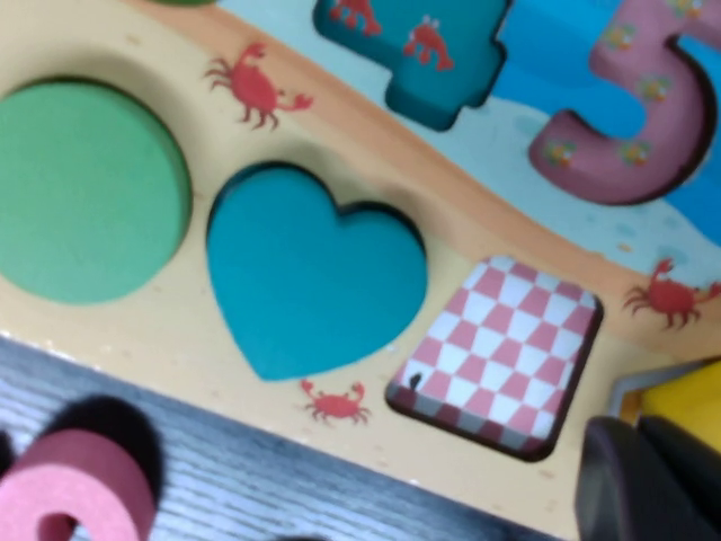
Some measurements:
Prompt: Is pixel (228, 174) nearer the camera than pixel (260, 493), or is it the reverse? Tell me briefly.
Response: Pixel (228, 174), by the look of it.

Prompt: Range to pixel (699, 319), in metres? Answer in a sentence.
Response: The camera is 0.122 meters from pixel (699, 319).

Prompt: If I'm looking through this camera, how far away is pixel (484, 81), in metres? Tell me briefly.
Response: Around 0.112 meters.

